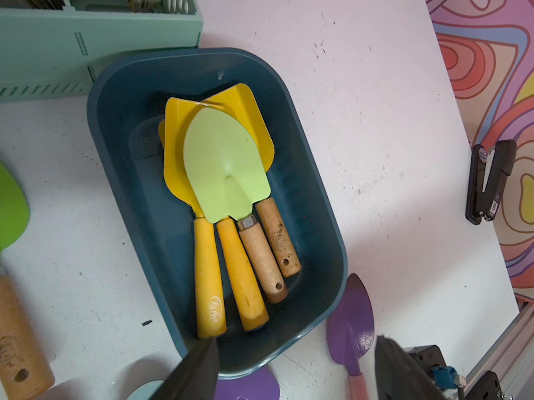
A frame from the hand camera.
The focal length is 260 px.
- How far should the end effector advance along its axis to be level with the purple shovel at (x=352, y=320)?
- ~16.8 centimeters.
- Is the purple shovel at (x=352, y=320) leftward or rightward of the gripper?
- Right.
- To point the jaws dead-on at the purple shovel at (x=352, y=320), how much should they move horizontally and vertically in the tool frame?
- Right by 7.2 centimeters, down by 17.9 centimeters.
